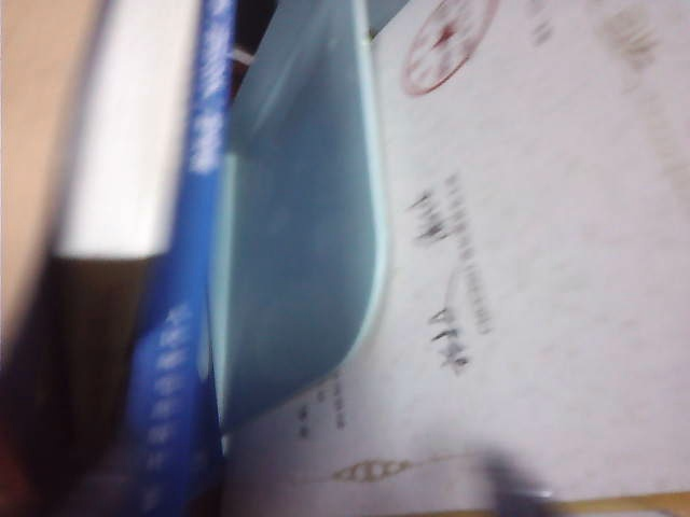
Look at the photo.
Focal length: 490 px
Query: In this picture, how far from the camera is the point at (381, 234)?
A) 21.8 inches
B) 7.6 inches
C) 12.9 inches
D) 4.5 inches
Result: B) 7.6 inches
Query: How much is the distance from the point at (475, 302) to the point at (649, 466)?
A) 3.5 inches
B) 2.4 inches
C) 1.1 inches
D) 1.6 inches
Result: B) 2.4 inches
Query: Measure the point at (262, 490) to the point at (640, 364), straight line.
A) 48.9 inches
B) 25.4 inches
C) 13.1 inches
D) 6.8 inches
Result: D) 6.8 inches
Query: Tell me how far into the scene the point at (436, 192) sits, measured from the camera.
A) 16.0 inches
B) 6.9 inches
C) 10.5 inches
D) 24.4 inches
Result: B) 6.9 inches
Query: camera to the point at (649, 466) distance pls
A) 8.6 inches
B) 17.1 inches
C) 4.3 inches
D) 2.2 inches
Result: C) 4.3 inches
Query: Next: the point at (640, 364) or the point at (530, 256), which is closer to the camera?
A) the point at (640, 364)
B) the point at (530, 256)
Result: A) the point at (640, 364)
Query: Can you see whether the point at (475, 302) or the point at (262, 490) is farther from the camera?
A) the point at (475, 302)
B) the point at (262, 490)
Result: B) the point at (262, 490)
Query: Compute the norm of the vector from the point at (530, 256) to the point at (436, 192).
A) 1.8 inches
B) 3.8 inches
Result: A) 1.8 inches
